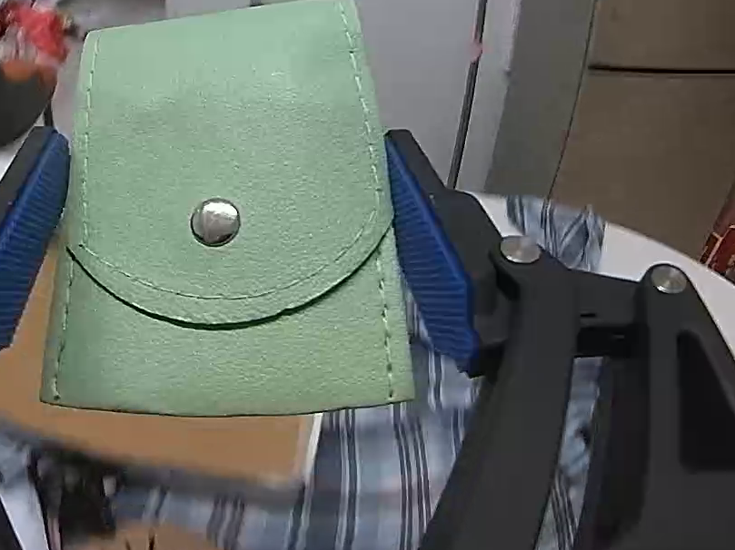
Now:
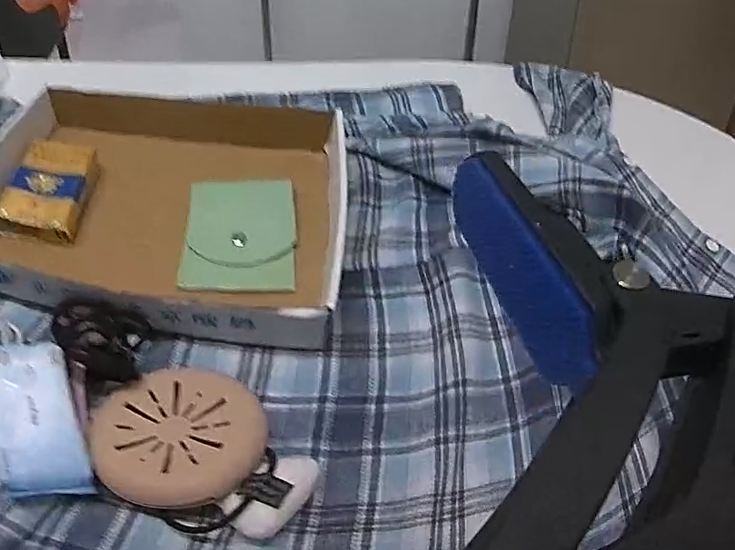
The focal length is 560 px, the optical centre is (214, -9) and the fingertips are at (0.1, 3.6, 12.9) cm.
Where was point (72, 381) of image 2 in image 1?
[47, 526]
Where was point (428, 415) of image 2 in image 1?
out of view
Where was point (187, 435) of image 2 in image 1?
out of view
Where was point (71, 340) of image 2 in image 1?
[47, 485]
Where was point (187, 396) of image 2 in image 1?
[161, 549]
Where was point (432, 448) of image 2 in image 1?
out of view
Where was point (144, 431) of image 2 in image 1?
out of view
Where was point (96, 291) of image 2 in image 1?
[72, 441]
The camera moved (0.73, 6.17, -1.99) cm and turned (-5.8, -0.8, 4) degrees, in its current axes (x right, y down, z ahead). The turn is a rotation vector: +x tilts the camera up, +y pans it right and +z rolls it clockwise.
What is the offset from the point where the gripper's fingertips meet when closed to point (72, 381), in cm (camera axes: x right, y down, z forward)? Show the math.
In image 1: (47, 526)
Lens distortion: too large to triangulate
Depth ~ 22.3 cm
Right of the camera ~ -7.1 cm
Down from the camera ~ 19.5 cm
From the fingertips = (right, down, depth) - fingertips = (-7.1, 19.5, 22.3) - (0.1, 3.6, 12.9) = (-7.2, 15.9, 9.4) cm
Would the fingertips close on that exact spot? no
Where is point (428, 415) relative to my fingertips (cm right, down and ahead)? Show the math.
In image 1: out of view, so can't triangulate
Depth ~ 19.8 cm
Right of the camera ~ 10.4 cm
Down from the camera ~ 20.5 cm
From the fingertips = (right, down, depth) - fingertips = (10.4, 20.5, 19.8) - (0.1, 3.6, 12.9) = (10.3, 16.9, 6.9) cm
Would the fingertips close on that exact spot? no
